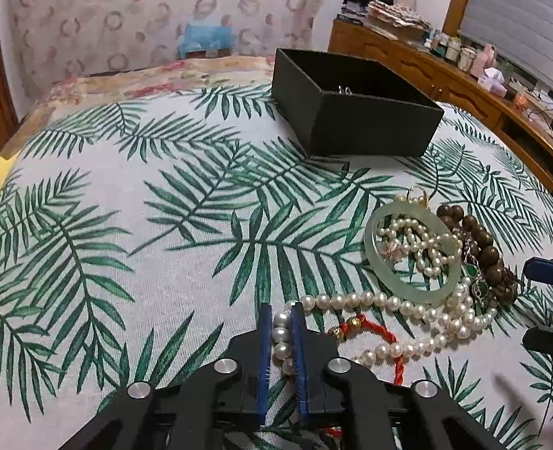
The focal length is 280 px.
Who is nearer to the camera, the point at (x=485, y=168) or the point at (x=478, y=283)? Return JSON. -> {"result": "point at (x=478, y=283)"}
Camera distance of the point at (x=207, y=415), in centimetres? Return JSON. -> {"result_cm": 5.8}
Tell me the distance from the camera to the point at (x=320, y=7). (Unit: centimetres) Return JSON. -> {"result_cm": 167.3}
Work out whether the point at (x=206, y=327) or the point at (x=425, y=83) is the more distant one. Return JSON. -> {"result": "point at (x=425, y=83)"}
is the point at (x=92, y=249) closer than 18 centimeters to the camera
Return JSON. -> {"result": true}
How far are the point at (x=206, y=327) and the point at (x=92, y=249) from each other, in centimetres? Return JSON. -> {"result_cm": 8.6}
